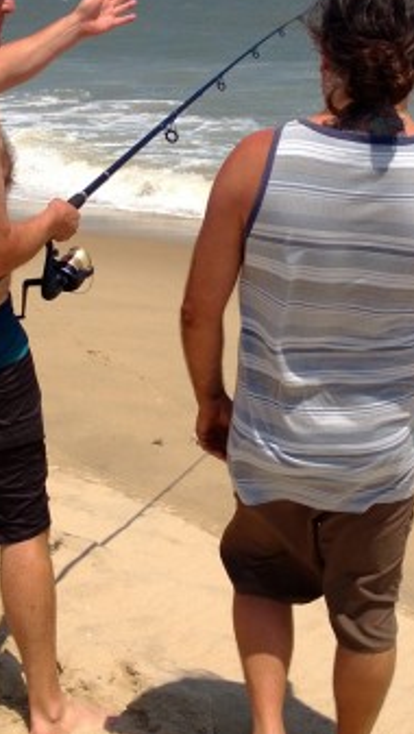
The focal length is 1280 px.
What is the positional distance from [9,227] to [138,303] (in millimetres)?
4523

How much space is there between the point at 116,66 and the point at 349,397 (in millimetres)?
21083

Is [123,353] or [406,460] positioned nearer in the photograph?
[406,460]

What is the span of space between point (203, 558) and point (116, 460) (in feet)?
3.08

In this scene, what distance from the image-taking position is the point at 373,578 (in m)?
2.43

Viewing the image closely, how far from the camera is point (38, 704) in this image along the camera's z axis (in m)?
2.87

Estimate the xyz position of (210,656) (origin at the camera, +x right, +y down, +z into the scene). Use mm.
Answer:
(8, 761, 3375)

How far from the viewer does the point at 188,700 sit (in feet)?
10.2

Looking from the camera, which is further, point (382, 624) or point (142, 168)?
point (142, 168)

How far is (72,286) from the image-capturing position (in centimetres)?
303

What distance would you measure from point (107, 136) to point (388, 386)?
39.0 feet

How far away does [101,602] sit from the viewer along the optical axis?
11.9 ft

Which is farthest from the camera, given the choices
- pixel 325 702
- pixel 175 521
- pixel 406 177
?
pixel 175 521

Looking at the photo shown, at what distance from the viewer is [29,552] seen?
9.19 feet

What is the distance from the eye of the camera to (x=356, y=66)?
82.2 inches

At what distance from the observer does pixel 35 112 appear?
634 inches

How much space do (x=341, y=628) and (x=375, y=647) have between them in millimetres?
80

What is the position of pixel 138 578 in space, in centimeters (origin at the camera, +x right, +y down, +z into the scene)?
(-20, 63, 380)

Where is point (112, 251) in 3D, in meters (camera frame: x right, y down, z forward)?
(-0.65, -0.79, 8.69)

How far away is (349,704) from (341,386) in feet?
2.34

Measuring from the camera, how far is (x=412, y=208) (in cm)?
210

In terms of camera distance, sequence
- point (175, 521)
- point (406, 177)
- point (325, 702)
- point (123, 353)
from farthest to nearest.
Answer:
point (123, 353), point (175, 521), point (325, 702), point (406, 177)
